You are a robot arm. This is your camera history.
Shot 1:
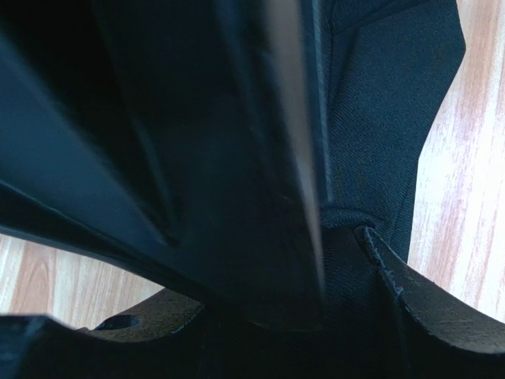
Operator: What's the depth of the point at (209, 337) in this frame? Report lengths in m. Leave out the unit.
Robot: 0.08
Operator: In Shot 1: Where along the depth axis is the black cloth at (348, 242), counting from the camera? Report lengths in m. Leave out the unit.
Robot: 0.14
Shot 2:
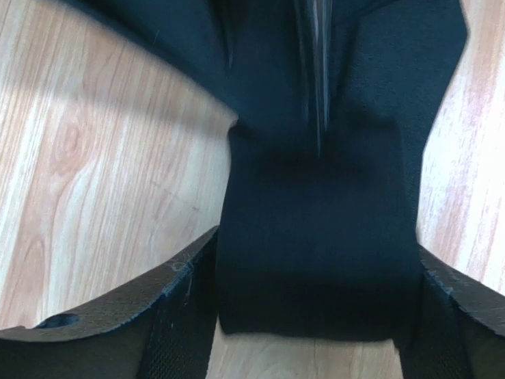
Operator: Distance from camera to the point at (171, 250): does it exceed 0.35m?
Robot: no
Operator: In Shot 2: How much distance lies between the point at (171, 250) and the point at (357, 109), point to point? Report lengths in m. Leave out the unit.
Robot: 0.08
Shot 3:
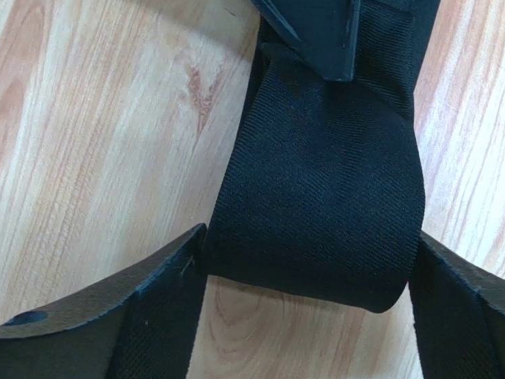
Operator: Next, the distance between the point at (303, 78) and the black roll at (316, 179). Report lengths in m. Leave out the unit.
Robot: 0.03
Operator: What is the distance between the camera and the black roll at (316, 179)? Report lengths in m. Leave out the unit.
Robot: 0.12
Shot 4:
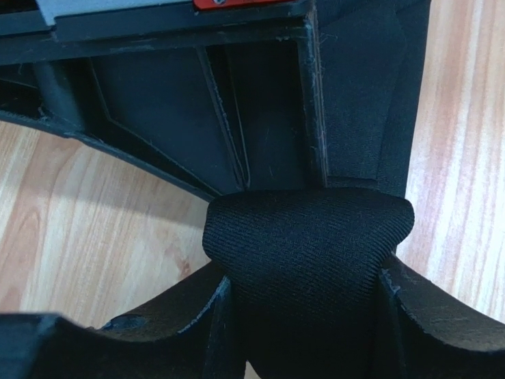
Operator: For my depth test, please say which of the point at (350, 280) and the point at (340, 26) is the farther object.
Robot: point at (340, 26)
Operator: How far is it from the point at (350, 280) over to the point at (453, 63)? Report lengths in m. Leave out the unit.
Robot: 0.11
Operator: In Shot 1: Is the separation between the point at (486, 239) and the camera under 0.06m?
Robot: no
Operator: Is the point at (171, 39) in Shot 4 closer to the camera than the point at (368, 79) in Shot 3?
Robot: yes
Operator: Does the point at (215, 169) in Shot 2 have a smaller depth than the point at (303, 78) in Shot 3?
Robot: no
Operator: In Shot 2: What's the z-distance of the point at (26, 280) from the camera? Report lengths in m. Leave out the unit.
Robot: 0.17
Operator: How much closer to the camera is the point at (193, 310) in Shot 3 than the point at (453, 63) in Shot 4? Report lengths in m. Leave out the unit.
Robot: 0.03
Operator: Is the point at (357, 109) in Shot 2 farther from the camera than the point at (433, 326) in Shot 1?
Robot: yes
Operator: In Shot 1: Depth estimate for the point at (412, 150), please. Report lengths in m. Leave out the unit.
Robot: 0.15
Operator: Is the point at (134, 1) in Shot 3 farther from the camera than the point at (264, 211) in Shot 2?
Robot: yes
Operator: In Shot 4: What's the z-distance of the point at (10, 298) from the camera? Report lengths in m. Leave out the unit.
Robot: 0.17
